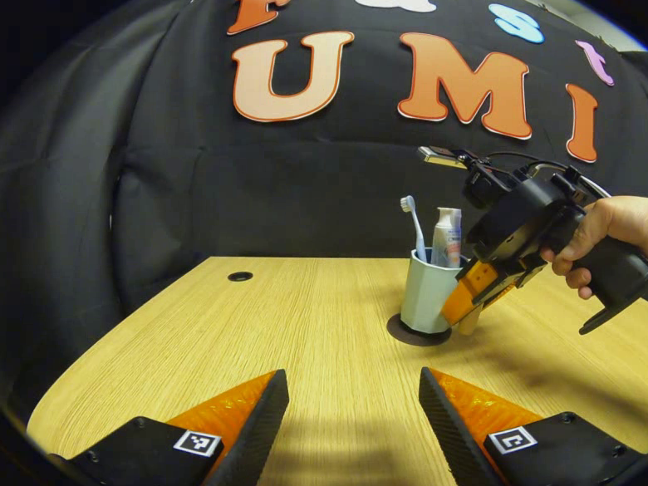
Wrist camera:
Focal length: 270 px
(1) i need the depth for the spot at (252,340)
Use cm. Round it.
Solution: 34 cm
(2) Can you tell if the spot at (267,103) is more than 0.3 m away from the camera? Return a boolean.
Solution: true
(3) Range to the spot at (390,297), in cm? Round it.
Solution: 47 cm
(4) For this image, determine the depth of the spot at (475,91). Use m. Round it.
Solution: 0.50 m
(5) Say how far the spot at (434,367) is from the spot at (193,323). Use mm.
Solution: 362 mm
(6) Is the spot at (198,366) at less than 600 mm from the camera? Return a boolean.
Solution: true
